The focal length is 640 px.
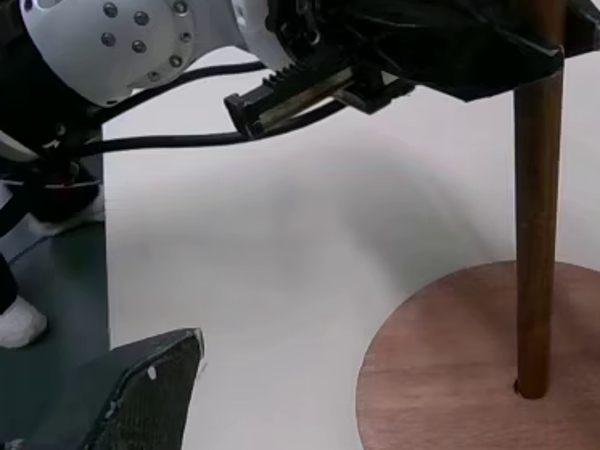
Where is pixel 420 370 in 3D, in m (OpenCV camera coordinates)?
(0.050, 0.060, 0.255)

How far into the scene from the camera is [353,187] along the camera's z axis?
364 millimetres

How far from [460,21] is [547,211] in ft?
0.195

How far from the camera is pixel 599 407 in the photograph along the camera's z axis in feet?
0.740

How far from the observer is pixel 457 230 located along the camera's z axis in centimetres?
32.2

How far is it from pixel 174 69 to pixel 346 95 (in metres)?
0.092

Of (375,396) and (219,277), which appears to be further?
(219,277)

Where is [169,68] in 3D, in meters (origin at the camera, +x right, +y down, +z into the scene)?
(-0.053, -0.064, 0.274)

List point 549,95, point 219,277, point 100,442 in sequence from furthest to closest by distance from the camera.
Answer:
point 219,277, point 549,95, point 100,442

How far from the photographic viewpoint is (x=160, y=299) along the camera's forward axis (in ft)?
1.084

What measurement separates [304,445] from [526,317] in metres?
0.105

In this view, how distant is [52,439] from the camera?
67mm

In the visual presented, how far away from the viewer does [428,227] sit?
328mm

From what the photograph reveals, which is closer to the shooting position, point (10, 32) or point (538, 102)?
point (538, 102)

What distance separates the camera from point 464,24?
0.146 meters

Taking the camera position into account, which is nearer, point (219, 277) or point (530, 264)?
point (530, 264)

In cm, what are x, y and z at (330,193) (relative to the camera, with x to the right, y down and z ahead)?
(1.8, -1.7, 36.5)

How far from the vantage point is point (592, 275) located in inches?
10.71

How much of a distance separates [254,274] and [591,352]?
167 mm

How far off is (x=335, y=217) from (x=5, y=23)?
174mm

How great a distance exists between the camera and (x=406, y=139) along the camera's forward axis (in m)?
0.387

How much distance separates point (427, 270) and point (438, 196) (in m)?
0.055

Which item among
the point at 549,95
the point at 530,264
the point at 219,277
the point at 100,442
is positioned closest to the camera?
the point at 100,442
